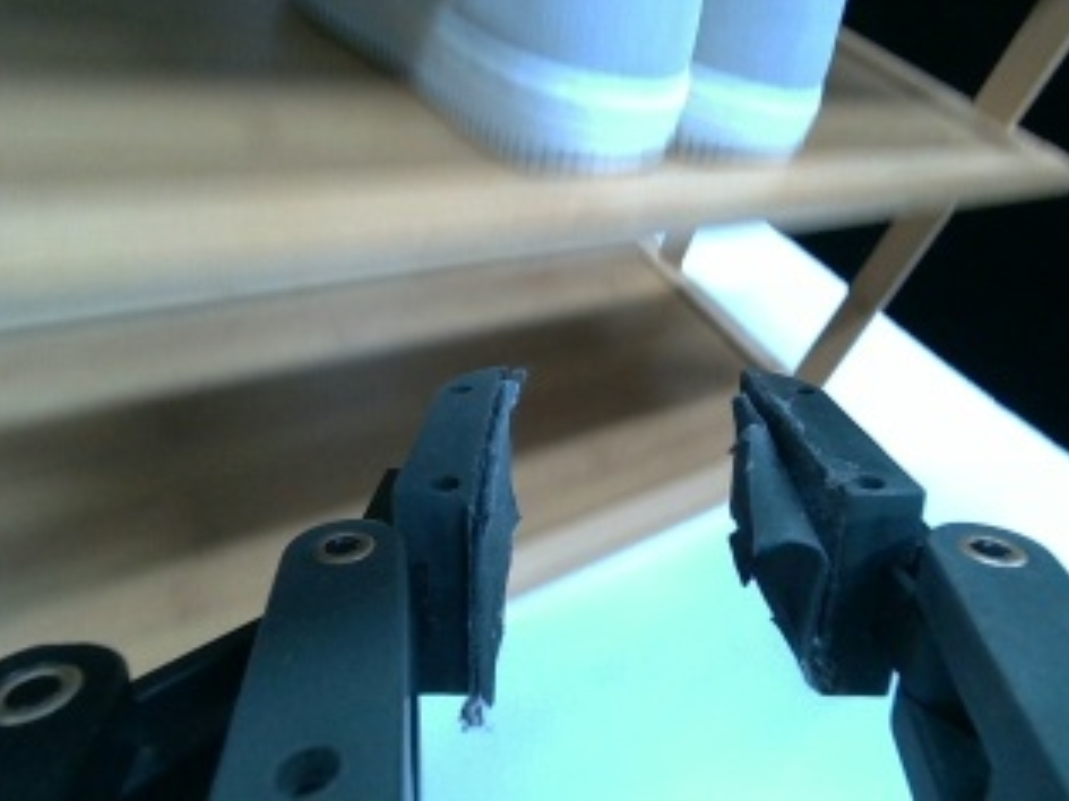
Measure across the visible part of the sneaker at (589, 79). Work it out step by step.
Actual size ≈ 7.2 cm
Edges: (415, 79), (687, 79)
Apparent size = 687 - 415 = 272 px
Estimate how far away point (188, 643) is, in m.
0.255
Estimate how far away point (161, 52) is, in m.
0.177
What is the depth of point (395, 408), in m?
0.361
